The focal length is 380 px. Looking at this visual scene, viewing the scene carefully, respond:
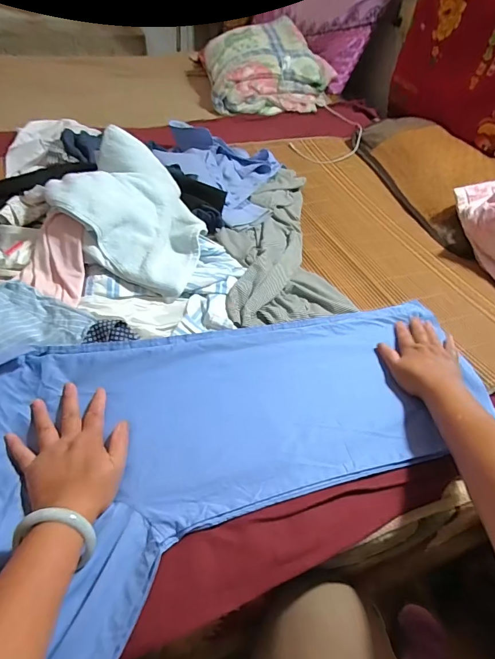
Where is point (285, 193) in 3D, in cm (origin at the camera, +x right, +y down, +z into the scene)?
(9.6, -34.8, 97.4)

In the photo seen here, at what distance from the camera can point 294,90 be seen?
135.6 cm

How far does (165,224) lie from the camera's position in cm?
71.4

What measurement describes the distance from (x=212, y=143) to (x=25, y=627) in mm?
1039

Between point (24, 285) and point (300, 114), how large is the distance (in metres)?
1.205

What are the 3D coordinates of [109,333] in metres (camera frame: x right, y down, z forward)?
(-0.198, 0.005, 0.545)

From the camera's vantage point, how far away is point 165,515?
0.409 metres

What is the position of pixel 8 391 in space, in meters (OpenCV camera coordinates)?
(-0.301, 0.078, 0.479)

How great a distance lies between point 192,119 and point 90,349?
1.119 meters

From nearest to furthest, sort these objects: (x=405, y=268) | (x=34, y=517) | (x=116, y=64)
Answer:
1. (x=34, y=517)
2. (x=405, y=268)
3. (x=116, y=64)

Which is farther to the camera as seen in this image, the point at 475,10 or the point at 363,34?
the point at 363,34

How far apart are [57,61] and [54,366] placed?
1.707m

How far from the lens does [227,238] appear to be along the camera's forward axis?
2.616 feet

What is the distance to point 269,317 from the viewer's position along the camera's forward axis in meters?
0.641

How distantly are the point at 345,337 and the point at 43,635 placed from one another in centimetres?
52.3

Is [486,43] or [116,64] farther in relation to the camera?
[116,64]

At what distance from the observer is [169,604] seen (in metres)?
0.370

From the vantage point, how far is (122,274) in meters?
0.621

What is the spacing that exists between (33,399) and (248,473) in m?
0.290

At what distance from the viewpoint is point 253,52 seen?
1.380 meters

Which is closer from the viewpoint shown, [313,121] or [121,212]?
[121,212]

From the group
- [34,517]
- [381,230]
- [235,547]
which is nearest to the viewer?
[34,517]

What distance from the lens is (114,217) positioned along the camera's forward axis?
2.076 ft
